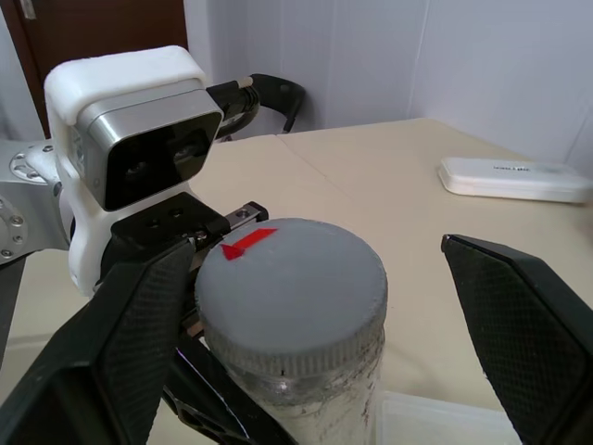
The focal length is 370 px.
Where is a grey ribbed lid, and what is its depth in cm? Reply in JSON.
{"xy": [295, 308], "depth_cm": 8.5}
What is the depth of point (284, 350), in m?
0.078
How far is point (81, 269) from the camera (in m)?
0.143
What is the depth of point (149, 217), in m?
0.140
